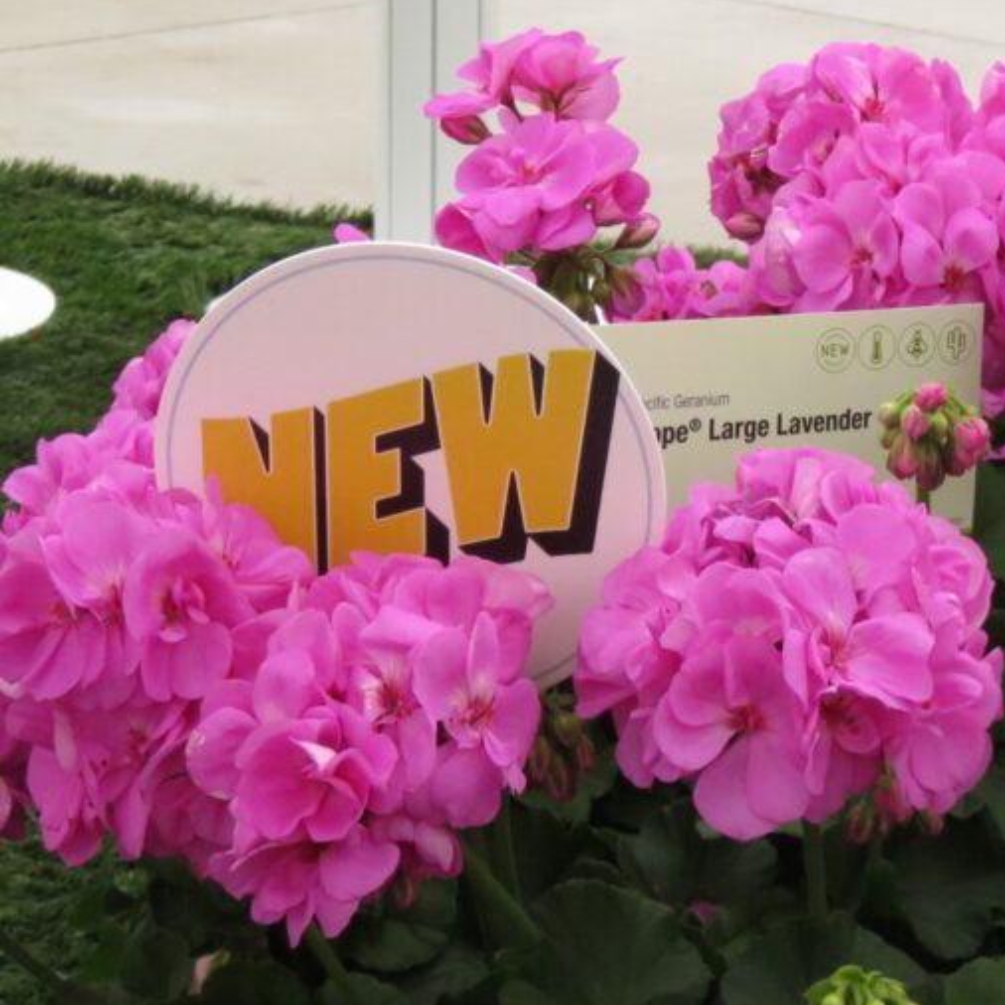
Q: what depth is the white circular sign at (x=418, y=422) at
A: 122.4 cm.
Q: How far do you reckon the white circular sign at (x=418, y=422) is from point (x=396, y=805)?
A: 14.2 cm.
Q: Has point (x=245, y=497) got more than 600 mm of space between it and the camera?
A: Yes.
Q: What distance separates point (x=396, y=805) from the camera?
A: 112.8 cm.
